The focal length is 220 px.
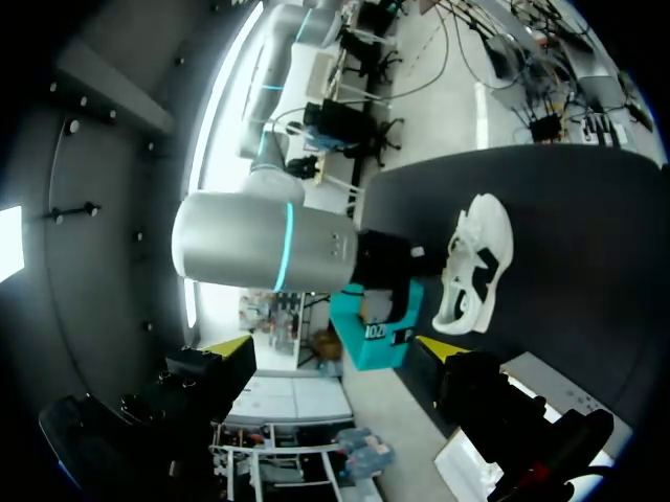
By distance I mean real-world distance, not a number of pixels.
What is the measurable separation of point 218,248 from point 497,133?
1.573 meters

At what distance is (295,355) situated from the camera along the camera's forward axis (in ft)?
11.216

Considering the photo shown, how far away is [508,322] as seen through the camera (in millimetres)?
319

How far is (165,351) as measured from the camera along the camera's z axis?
9.318ft

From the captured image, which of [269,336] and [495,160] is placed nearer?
[495,160]

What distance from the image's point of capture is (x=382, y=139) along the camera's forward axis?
2365 millimetres

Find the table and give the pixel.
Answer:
(565, 251)

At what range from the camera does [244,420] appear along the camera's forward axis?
2194 mm

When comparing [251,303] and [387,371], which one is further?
[251,303]

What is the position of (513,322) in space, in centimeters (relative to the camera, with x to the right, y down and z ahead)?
(33.5, 12.4, 30.6)

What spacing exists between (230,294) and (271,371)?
1.447m

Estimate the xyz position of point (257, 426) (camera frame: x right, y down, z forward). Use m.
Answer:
(-1.073, 2.282, 2.197)

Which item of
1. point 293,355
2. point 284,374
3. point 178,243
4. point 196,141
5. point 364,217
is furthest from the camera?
point 293,355

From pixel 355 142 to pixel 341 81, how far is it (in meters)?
1.744

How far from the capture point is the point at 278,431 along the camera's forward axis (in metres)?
2.308

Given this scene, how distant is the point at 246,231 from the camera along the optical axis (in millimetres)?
179

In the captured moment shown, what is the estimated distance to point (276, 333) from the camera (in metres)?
3.481

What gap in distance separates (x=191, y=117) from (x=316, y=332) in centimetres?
412.0
